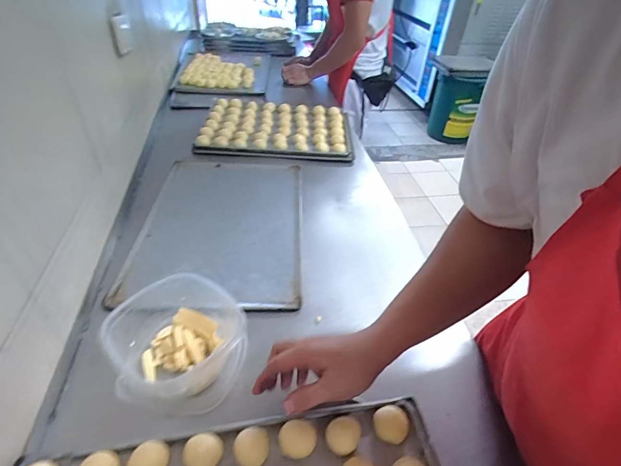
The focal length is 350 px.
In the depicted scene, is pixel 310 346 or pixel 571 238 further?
pixel 310 346

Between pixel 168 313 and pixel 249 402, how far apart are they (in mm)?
192

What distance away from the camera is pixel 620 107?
0.186 metres

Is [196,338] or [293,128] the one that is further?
[293,128]

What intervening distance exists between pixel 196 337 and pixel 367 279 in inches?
12.58

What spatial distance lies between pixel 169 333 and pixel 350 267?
0.344 m

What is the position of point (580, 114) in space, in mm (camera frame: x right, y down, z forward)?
(159, -70, 209)

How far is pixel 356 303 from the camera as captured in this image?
619mm

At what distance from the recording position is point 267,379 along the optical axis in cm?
42.3

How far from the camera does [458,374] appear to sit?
523 mm

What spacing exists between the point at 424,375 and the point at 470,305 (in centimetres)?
17.0

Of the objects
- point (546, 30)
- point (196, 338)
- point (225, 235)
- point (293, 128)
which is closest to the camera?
point (546, 30)

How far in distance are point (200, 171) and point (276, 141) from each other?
250mm

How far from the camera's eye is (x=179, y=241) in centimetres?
72.4

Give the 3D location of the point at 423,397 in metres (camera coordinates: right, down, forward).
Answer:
(0.156, 0.227, 0.488)

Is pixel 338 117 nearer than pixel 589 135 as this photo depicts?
No

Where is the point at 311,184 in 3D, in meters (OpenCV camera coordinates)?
(0.002, -0.123, 0.893)

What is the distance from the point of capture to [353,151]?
40.14 inches

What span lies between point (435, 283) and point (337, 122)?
0.880m

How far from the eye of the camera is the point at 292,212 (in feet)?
2.614

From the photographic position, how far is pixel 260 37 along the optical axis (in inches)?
74.59

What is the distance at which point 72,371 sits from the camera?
501 millimetres

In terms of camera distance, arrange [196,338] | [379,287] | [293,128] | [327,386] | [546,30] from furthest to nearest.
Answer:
[293,128] → [379,287] → [196,338] → [327,386] → [546,30]
